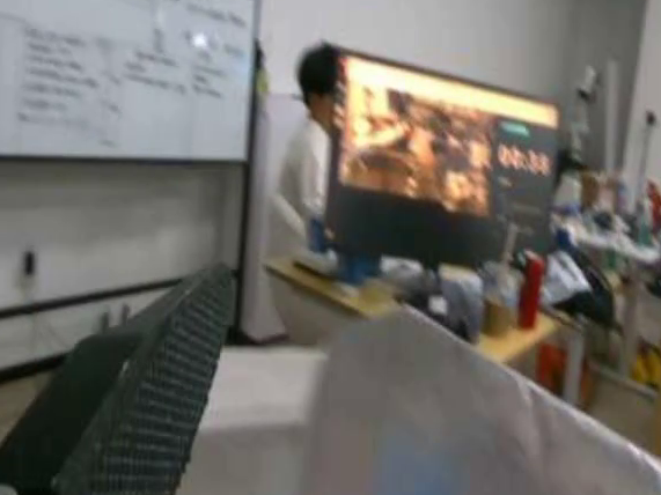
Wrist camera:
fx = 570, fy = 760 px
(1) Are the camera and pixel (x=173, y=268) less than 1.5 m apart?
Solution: no
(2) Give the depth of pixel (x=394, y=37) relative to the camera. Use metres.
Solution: 3.751 m
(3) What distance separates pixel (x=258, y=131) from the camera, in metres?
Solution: 3.068 m
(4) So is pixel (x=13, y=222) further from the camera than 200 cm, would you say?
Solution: yes
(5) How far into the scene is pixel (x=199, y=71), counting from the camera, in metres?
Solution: 2.737 m
